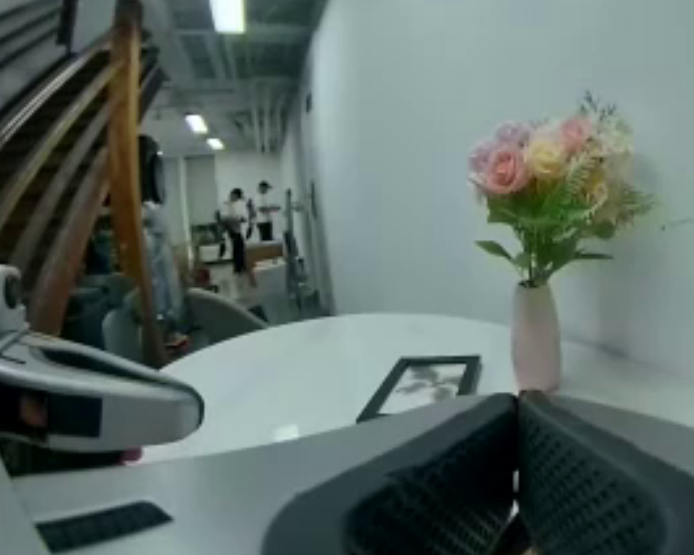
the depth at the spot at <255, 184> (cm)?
Roughly 426.5 centimeters from the viewpoint.
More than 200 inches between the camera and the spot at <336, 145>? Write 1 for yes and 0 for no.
0
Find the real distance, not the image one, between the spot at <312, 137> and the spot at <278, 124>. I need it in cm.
~118.8 centimeters
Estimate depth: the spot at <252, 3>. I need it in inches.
The spot at <252, 3> sits about 112.6 inches away.
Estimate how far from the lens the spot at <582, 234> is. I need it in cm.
It's roughly 31.2 centimeters from the lens.
